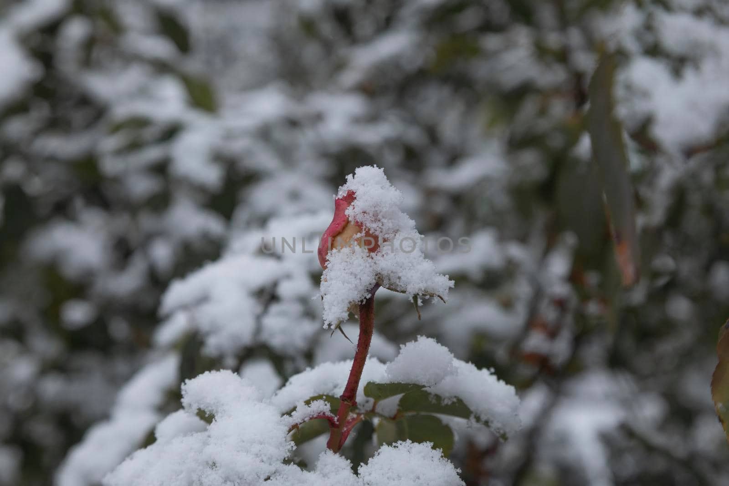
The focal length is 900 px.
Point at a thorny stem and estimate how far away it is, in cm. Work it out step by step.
Location: (354, 375)
Edges: (335, 452), (376, 284)
Size in pixels = sqrt((376 - 335)^2 + (452 - 284)^2) = 173 px
Real size ≈ 4.7 cm
Distance = focal length * real size / size in pixels = 900 * 4.7 / 173 = 24.5 cm
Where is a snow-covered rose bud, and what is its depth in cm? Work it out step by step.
Location: (372, 248)
Edges: (364, 167), (368, 294)
Size in pixels = sqrt((368 - 364)^2 + (294 - 167)^2) = 127 px
Real size ≈ 3.3 cm
Distance = focal length * real size / size in pixels = 900 * 3.3 / 127 = 23.4 cm
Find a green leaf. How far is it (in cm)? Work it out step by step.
Location: (613, 170)
Edges: (600, 58), (630, 283)
Size in pixels = sqrt((630 - 600)^2 + (283 - 58)^2) = 227 px
Real size ≈ 7.6 cm
Distance = focal length * real size / size in pixels = 900 * 7.6 / 227 = 30.1 cm
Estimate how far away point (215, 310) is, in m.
0.352
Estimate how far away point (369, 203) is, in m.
0.238
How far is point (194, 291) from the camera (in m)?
0.366
